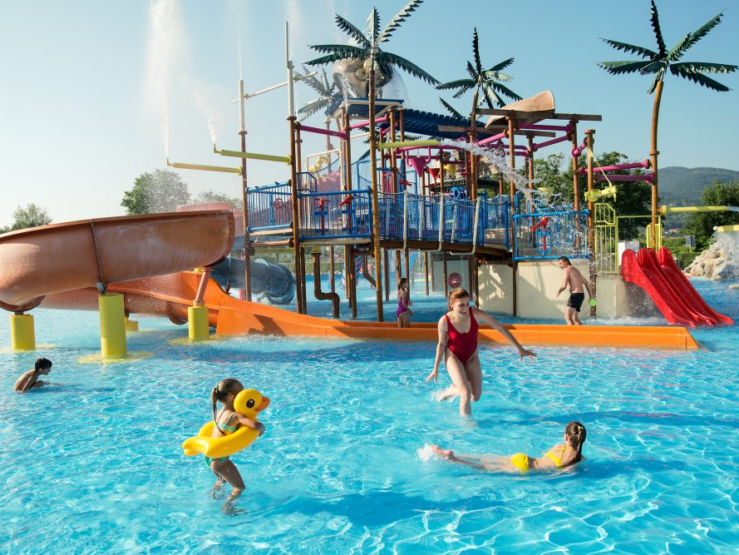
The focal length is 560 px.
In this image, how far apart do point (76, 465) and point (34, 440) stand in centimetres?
104

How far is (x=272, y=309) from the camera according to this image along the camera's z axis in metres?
12.3

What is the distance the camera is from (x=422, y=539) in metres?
3.56

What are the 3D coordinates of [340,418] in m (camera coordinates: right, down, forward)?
(-0.32, 1.54, 6.11)

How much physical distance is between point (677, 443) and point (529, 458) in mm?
1579

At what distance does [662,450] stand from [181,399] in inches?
211

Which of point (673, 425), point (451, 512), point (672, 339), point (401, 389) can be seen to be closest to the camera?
point (451, 512)

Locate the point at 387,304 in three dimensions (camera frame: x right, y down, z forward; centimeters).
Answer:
(65, 96, 2028)

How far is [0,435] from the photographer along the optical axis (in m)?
5.77

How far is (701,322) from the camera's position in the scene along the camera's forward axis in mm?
12183

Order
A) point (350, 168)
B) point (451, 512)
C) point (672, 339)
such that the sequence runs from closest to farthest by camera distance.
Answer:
point (451, 512)
point (672, 339)
point (350, 168)

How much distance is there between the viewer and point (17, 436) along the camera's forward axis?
18.8 feet

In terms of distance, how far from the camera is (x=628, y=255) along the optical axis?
13.5 m

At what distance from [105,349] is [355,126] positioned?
910 cm

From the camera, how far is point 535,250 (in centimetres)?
1546

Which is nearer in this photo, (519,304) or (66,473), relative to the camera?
(66,473)

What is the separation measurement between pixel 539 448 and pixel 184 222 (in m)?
7.85

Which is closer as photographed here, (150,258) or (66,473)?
(66,473)

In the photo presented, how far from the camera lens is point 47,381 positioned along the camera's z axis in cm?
815

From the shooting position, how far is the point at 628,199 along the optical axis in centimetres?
3856

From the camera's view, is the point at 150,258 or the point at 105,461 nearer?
the point at 105,461

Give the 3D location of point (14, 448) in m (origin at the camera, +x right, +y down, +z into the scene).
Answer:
(-3.43, 1.65, 5.37)

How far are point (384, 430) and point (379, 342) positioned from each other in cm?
546
